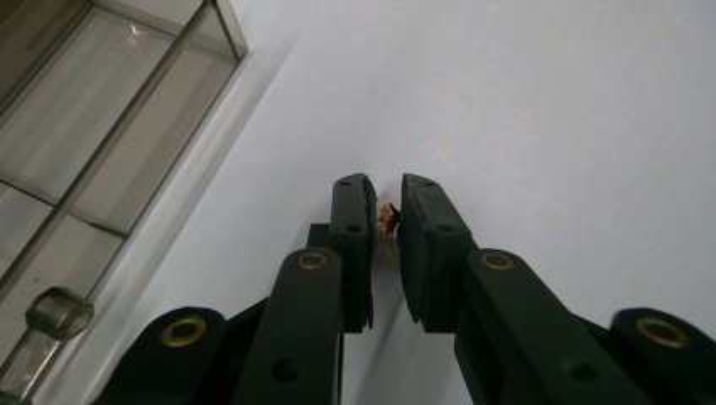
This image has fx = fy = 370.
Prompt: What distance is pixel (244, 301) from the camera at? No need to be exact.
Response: 4in

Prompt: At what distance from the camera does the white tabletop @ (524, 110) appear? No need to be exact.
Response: 5in

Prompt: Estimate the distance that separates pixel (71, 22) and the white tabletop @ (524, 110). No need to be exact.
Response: 7in

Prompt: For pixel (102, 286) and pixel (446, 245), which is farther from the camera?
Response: pixel (102, 286)

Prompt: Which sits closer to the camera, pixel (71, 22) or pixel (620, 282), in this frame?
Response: pixel (620, 282)

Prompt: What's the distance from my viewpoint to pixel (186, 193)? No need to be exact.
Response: 5in

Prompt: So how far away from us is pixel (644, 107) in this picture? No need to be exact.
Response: 5in

